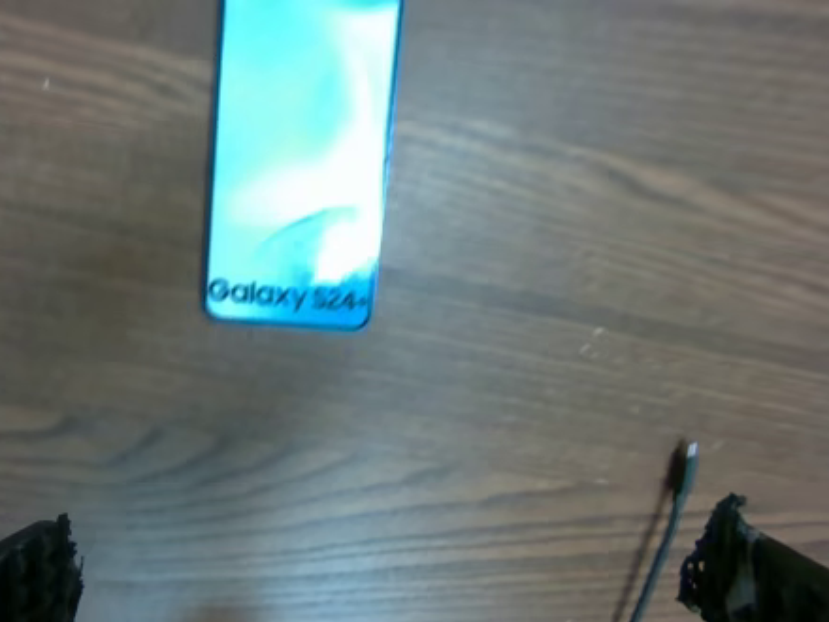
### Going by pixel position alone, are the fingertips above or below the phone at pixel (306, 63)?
below

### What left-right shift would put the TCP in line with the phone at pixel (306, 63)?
left: 2.6 cm

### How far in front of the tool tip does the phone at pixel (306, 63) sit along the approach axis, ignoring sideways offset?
20.7 cm

